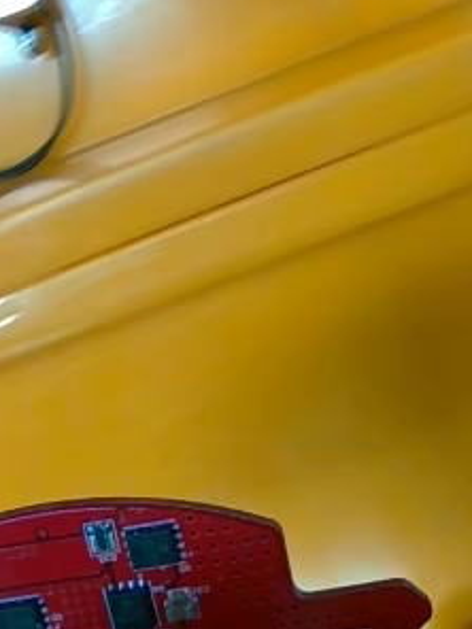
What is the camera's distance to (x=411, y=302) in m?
0.249

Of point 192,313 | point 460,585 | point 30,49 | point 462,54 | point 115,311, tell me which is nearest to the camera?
point 462,54

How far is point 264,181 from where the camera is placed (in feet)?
0.577

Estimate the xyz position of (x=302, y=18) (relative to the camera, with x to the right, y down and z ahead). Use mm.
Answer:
(18, -81, 226)

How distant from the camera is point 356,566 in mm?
277

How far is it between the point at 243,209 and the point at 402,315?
0.298ft

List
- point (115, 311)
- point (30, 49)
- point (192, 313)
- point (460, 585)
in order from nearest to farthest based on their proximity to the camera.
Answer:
point (115, 311) < point (30, 49) < point (192, 313) < point (460, 585)

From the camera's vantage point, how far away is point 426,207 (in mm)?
241

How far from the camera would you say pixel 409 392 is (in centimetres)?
25.8

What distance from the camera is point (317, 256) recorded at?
0.246m

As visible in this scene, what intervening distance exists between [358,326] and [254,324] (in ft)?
0.103

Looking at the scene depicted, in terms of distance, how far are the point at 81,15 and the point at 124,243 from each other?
83 mm

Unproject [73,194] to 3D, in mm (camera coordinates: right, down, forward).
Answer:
(-34, -25, 179)

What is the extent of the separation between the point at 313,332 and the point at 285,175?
0.284ft

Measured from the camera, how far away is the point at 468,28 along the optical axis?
0.170m

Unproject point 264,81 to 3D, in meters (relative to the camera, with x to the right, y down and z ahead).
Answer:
(0.008, -0.065, 0.230)

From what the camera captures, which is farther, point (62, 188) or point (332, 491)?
point (332, 491)

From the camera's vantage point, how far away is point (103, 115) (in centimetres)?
23.6

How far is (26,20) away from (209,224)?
0.089 meters

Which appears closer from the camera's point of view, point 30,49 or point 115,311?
point 115,311

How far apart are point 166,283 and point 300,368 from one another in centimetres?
8.4

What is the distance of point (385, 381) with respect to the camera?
0.257 metres

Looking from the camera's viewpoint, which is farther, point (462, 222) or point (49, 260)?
point (462, 222)
